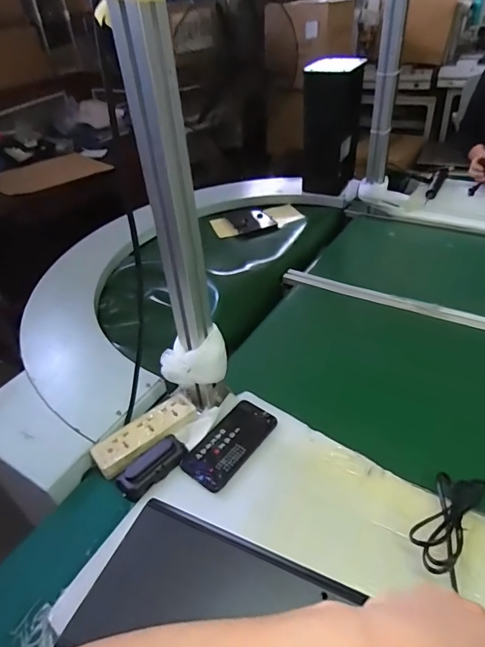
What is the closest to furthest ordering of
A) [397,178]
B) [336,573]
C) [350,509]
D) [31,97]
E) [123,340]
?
[336,573], [350,509], [123,340], [397,178], [31,97]

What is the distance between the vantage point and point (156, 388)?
0.759 metres

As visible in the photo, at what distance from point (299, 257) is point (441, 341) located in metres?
0.494

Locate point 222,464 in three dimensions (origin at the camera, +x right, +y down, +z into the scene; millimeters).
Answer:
(-30, 208, 627)

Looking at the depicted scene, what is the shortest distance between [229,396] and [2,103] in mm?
2065

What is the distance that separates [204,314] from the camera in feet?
2.039

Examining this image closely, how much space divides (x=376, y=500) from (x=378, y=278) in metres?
0.876

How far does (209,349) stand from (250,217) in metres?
0.789

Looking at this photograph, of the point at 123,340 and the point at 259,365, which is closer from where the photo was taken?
the point at 259,365

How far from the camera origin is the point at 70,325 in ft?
3.104

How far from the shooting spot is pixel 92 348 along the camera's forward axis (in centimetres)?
90.9

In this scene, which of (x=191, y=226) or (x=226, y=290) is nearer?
(x=191, y=226)

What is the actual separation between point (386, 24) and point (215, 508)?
3.787 feet

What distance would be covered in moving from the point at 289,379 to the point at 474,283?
2.326 ft

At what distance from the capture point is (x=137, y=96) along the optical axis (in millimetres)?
439

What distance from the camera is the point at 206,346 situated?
2.101ft

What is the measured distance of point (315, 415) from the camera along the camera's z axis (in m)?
0.821

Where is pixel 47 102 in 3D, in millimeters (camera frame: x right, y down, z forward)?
(-1009, -1142, 2200)

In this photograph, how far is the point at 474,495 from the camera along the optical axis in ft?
1.844

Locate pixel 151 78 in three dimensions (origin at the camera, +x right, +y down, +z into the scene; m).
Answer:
(-0.090, -0.243, 0.421)

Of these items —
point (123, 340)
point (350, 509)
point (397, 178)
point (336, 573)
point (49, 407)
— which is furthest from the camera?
point (397, 178)

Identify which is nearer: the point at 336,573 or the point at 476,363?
the point at 336,573

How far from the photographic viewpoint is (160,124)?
44.9cm
